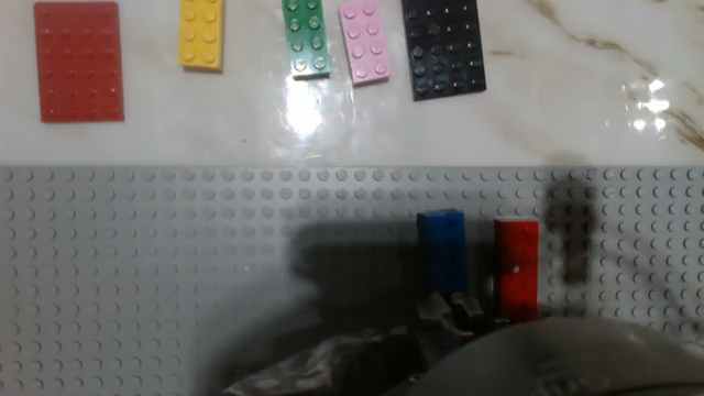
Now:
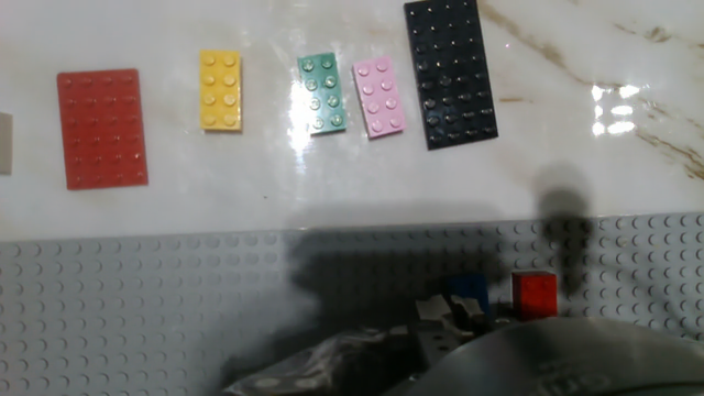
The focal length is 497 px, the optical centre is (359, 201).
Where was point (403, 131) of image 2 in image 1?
[388, 79]
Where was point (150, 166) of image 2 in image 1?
[126, 102]
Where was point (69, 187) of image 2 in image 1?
[43, 120]
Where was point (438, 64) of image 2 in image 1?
[428, 12]
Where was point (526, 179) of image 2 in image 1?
[513, 137]
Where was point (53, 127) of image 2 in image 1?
[29, 57]
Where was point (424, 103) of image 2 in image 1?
[411, 52]
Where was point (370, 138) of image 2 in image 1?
[354, 84]
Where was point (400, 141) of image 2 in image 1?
[386, 90]
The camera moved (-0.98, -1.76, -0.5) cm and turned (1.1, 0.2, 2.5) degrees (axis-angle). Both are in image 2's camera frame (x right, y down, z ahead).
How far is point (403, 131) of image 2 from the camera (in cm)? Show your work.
Match in image 1: (388, 79)
Lens distortion: small
With the camera's turn undone = (388, 79) rotated by (-1.1, -0.2, -2.5) degrees = (381, 88)
Shift in y = 88 - 131 = -43 px
Pixels from centre = 88 - 201 = -113 px
Depth = (focal length * move down - pixels from centre * move ahead) / shift = (497 * (-1.76) - (-113) * (-0.5)) / (-43) = (-874.72 - 56.5) / (-43) = -931.22 / (-43) = 21.7 cm
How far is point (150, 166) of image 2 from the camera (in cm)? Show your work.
Match in image 1: (126, 102)
Lens distortion: small
With the camera's turn undone = (126, 102) rotated by (-1.1, -0.2, -2.5) degrees = (121, 122)
Shift in y = 122 - 166 = -44 px
Pixels from centre = 122 - 201 = -79 px
Depth = (focal length * move down - pixels from centre * move ahead) / shift = (497 * (-1.76) - (-79) * (-0.5)) / (-44) = (-874.72 - 39.5) / (-44) = -914.22 / (-44) = 20.8 cm
